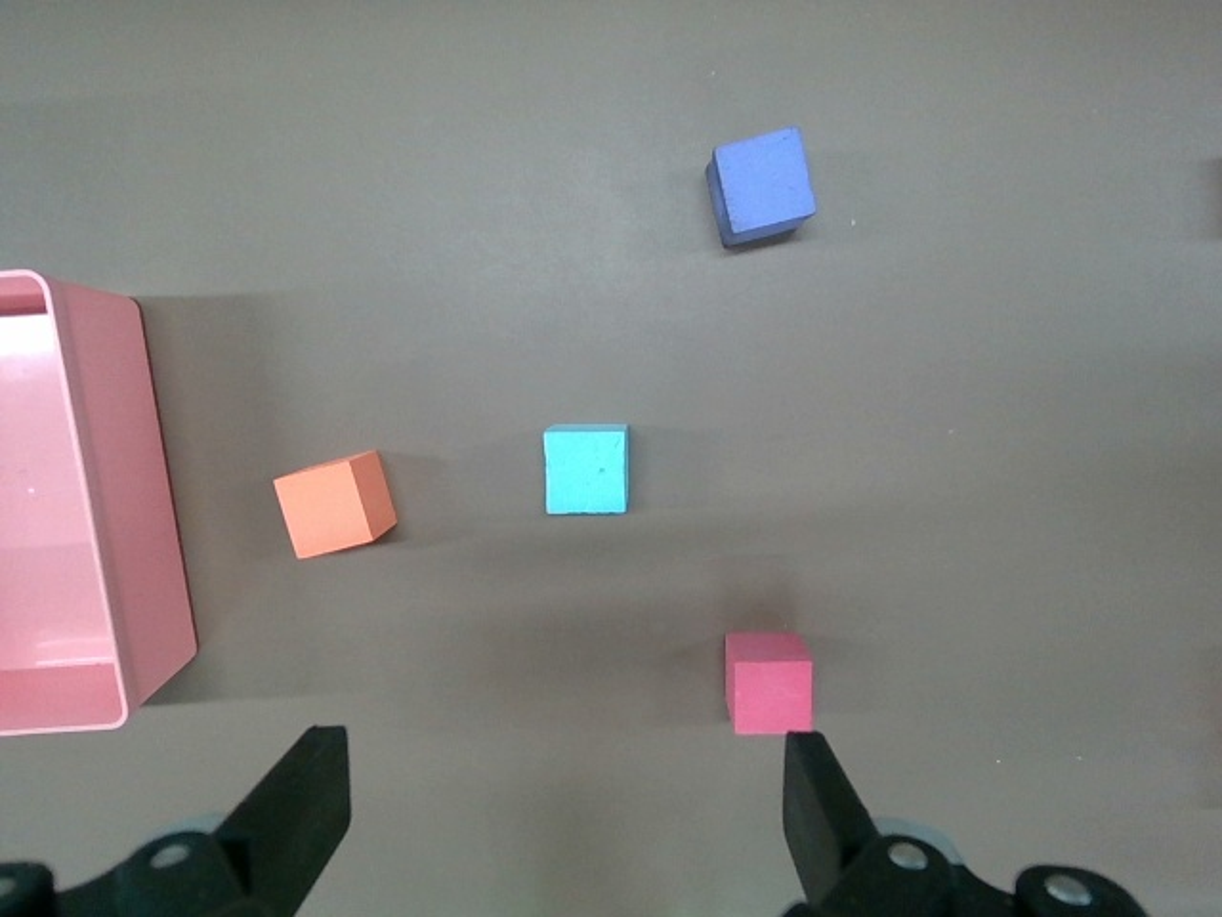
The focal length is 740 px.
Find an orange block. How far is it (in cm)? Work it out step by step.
Pixel: (337, 507)
Endpoints: (286, 520), (389, 491)
Size in the image = sqrt((389 - 286)^2 + (520 - 491)^2) = 107 px
Actual size: about 7.8 cm
Depth = focal length * actual size / size in the image = 740 * 7.8 / 107 = 53.9 cm
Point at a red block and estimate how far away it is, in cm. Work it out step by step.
Pixel: (770, 667)
Endpoints: (769, 633), (769, 732)
Size in the image = 732 - 633 = 99 px
Actual size: about 7.6 cm
Depth = focal length * actual size / size in the image = 740 * 7.6 / 99 = 56.8 cm
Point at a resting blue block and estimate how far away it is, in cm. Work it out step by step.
Pixel: (583, 453)
Endpoints: (586, 425), (586, 512)
Size in the image = 512 - 425 = 87 px
Actual size: about 6.3 cm
Depth = focal length * actual size / size in the image = 740 * 6.3 / 87 = 53.6 cm
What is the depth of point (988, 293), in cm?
56.3
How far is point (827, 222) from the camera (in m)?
0.559
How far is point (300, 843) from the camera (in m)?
0.128
